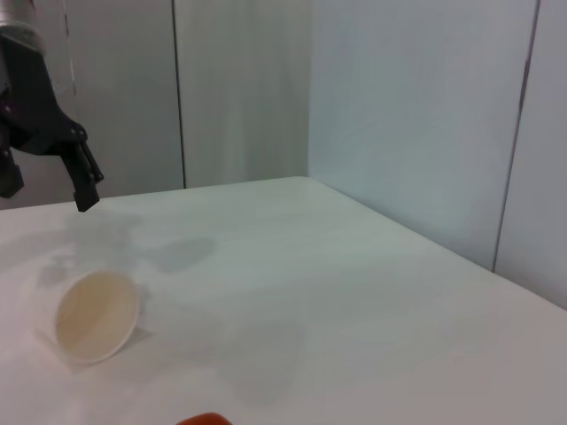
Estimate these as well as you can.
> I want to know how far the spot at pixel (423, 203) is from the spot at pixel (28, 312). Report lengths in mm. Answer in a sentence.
As the crow flies, the spot at pixel (423, 203) to the spot at pixel (28, 312) is 486 mm.
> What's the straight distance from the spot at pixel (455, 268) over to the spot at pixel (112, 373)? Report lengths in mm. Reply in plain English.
Straight-line distance, the spot at pixel (455, 268) to the spot at pixel (112, 373): 394 mm.
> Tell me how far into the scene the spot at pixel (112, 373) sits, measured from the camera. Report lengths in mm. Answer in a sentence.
Along the camera's viewing axis, the spot at pixel (112, 373) is 420 mm out.
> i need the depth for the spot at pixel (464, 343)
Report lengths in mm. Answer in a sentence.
The spot at pixel (464, 343) appears at a camera distance of 478 mm.
